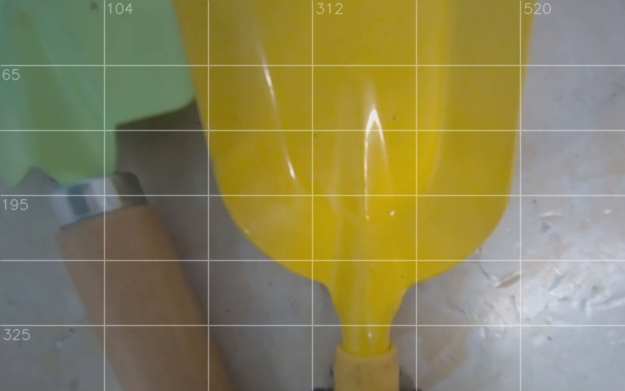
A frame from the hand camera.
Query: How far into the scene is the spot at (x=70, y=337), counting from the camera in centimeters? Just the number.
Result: 10.4
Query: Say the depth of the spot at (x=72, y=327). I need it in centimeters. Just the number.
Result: 10.3
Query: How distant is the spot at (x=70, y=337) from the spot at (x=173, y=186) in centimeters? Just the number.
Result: 5.5
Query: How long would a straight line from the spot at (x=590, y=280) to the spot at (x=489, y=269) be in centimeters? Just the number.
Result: 2.5
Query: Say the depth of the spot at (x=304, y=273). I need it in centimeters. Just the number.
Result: 7.6
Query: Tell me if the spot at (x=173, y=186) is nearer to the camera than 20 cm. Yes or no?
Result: Yes
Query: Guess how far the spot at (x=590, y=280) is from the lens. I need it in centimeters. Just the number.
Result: 7.1
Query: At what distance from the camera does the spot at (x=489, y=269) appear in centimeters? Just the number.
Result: 7.6
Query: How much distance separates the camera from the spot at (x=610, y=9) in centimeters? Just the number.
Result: 6.7
